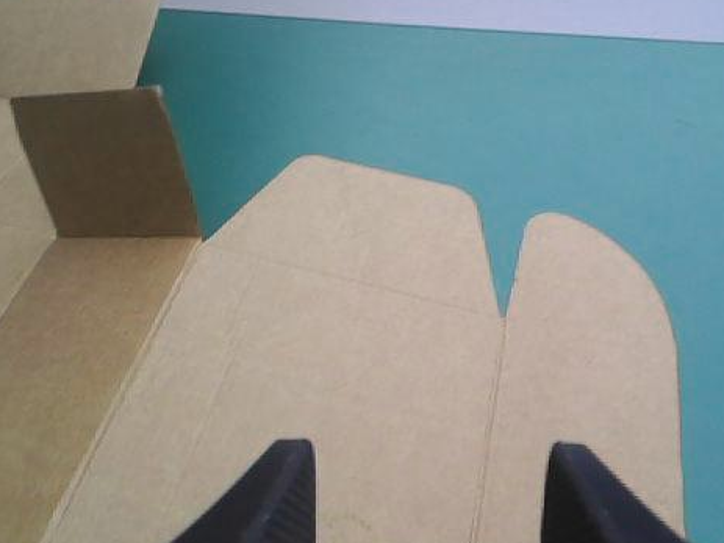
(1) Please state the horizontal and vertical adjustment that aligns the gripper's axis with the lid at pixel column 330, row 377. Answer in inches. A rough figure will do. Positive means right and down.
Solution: (-2, 5)
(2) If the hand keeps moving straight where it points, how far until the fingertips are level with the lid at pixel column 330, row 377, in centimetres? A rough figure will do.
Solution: 28
